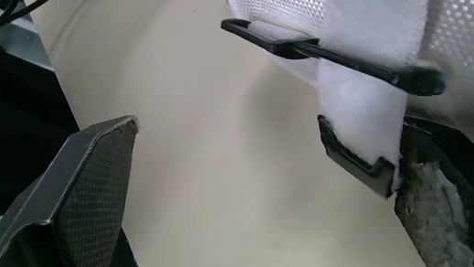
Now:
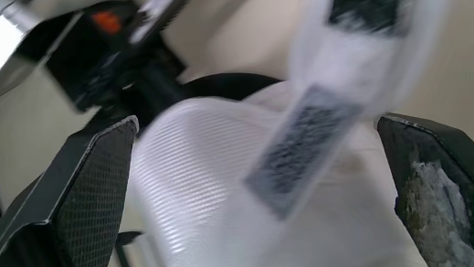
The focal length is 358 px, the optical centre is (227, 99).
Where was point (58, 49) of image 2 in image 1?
out of view
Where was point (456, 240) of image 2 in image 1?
on the gripper
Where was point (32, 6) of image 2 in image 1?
out of view
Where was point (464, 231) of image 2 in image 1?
on the gripper
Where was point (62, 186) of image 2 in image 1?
on the gripper
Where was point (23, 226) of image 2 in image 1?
on the gripper
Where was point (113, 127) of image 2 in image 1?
on the gripper
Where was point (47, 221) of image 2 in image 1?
on the gripper
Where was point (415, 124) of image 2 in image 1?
on the gripper
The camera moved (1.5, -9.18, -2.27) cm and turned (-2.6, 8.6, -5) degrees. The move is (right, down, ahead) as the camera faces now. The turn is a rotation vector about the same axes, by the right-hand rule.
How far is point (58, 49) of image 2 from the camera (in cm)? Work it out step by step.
Same point in image 1: out of view, so can't triangulate
Depth by eye ≈ 15.6 cm
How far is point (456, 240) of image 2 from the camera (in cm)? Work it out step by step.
Same point in image 1: it moves with the camera, so can't triangulate
Depth by eye ≈ 6.7 cm
